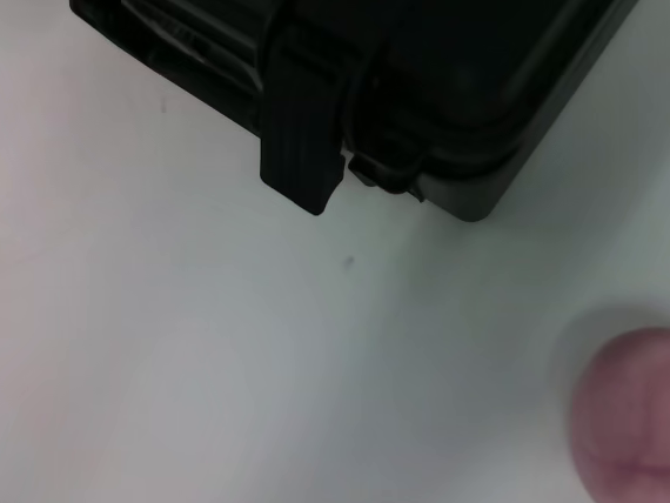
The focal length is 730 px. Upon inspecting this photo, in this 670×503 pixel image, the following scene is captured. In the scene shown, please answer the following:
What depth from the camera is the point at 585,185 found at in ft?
0.964

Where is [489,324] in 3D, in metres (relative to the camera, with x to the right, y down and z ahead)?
(0.062, 0.030, 0.295)

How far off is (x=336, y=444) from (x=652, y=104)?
0.187m

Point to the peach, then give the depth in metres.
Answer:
(652, 434), 0.253 metres

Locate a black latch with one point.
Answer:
(306, 139)

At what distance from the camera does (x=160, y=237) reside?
0.326 metres

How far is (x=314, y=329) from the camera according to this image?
306mm

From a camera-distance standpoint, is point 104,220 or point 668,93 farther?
point 104,220

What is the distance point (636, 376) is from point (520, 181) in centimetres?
8.7

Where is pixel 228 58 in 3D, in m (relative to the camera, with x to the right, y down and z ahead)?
(-0.036, -0.066, 0.248)

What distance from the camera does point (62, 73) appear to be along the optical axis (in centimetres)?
34.9

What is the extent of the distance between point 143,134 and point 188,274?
0.228ft

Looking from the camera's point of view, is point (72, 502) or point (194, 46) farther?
point (72, 502)

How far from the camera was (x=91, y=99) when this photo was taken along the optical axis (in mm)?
344

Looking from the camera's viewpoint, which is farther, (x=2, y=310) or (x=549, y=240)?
(x=2, y=310)

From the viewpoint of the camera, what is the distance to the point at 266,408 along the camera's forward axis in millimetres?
307

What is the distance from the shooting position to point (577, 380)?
28.8 cm

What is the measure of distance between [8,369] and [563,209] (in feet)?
0.831

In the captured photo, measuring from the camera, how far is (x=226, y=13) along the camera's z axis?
0.213m
